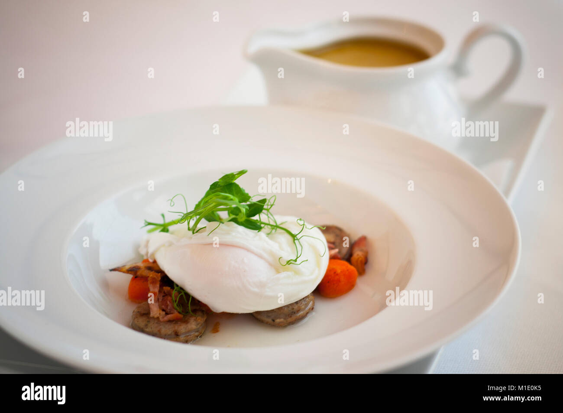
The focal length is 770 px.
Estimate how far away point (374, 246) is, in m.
0.38
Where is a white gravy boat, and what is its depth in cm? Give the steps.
Pixel: (377, 84)
Opposite edges: (247, 57), (508, 86)
Apparent size = sqrt((508 - 247)^2 + (86 - 57)^2) = 263 px
Real size ≈ 15.2 cm
Distance = focal length * real size / apparent size = 770 * 15.2 / 263 = 44.5 cm
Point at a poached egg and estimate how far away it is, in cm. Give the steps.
Pixel: (240, 263)
Opposite edges: (144, 256), (325, 268)
Apparent size = sqrt((325 - 144)^2 + (268 - 256)^2) = 181 px
Real size ≈ 8.0 cm
Distance = focal length * real size / apparent size = 770 * 8.0 / 181 = 34.0 cm
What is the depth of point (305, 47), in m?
0.47
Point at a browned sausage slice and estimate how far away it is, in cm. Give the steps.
Pixel: (170, 327)
Opposite edges: (131, 320), (205, 328)
Apparent size = sqrt((205 - 131)^2 + (328 - 320)^2) = 74 px
Real size ≈ 3.2 cm
Distance = focal length * real size / apparent size = 770 * 3.2 / 74 = 33.3 cm
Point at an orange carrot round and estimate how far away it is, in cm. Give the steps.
Pixel: (338, 279)
Opposite edges: (322, 295), (351, 265)
Apparent size = sqrt((351 - 322)^2 + (295 - 265)^2) = 42 px
Real size ≈ 1.9 cm
Distance = focal length * real size / apparent size = 770 * 1.9 / 42 = 34.8 cm
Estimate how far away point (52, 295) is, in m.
0.31
